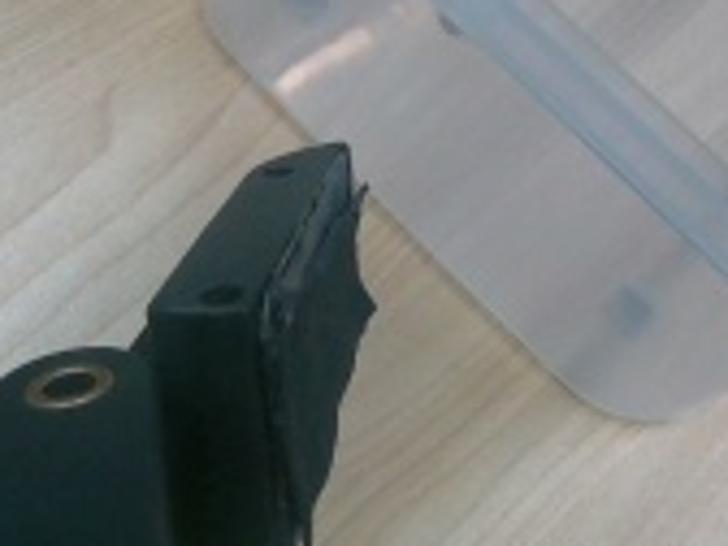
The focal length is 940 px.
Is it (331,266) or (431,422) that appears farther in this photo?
(431,422)

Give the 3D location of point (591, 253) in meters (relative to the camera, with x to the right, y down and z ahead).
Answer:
(0.045, -0.004, 0.181)

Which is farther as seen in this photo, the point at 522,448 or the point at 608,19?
the point at 608,19

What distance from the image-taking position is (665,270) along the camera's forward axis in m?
0.168

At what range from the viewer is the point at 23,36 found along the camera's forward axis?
0.245 meters

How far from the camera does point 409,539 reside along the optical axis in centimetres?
21.0

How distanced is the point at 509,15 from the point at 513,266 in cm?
7.5

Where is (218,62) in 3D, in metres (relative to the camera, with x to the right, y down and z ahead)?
(-0.036, -0.054, 0.248)

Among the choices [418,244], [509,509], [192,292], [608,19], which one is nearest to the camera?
[192,292]

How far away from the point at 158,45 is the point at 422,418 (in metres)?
0.116

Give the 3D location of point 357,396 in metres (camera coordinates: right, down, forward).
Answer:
(-0.001, 0.028, 0.220)

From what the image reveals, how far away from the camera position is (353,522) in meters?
0.210

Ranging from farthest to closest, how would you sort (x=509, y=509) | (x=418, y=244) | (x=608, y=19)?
(x=608, y=19) → (x=418, y=244) → (x=509, y=509)

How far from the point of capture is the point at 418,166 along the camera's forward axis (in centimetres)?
20.9

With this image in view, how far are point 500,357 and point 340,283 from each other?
0.134m

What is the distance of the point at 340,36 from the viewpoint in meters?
0.198

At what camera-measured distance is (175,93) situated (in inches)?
9.58

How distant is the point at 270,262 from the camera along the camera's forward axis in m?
0.086

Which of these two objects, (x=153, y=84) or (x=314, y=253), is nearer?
(x=314, y=253)

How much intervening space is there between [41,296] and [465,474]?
0.337 ft

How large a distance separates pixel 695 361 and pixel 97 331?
0.130 metres

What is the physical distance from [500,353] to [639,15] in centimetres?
11.5

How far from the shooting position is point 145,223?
9.07 inches
